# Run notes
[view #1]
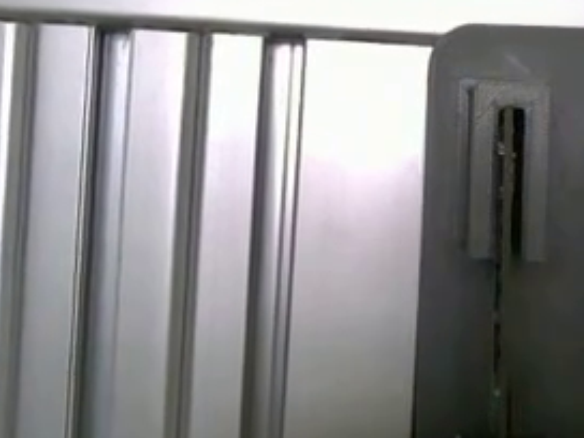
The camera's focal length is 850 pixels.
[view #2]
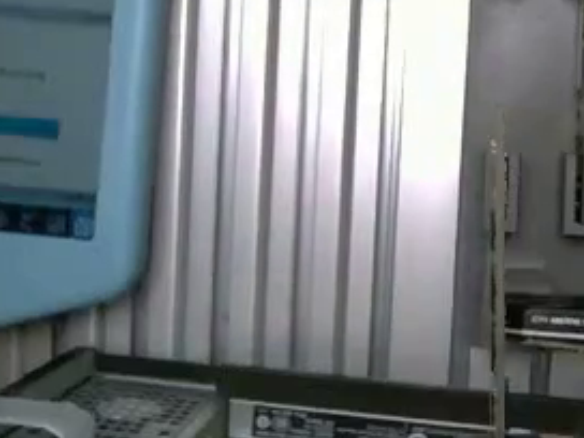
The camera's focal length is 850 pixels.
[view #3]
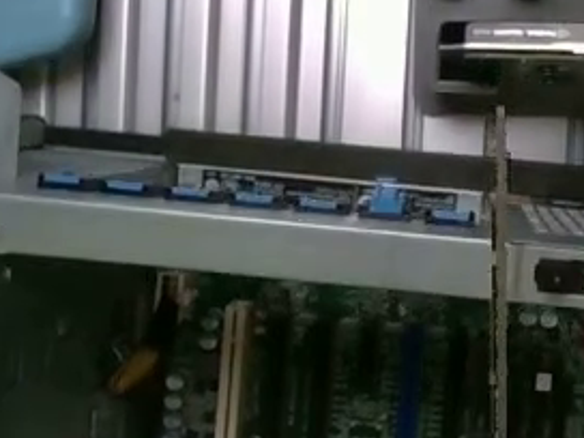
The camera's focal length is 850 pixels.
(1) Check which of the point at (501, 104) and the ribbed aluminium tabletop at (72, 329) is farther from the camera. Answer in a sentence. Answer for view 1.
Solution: Between the point at (501, 104) and the ribbed aluminium tabletop at (72, 329), the greater distance from the camera belongs to the ribbed aluminium tabletop at (72, 329).
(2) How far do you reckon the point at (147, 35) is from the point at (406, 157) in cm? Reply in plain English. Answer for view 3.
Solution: Straight-line distance, the point at (147, 35) to the point at (406, 157): 14.1 cm.
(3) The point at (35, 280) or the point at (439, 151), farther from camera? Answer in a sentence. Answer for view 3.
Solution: Ranking the point at (35, 280) and the point at (439, 151) by depth, the farther comes out as the point at (439, 151).
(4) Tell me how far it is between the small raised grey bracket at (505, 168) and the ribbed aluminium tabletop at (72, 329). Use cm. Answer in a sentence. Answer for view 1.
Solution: distance from the small raised grey bracket at (505, 168) to the ribbed aluminium tabletop at (72, 329) is roughly 10.9 cm
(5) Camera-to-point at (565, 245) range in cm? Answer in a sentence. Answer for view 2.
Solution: The photo places the point at (565, 245) at a depth of 38.6 cm.
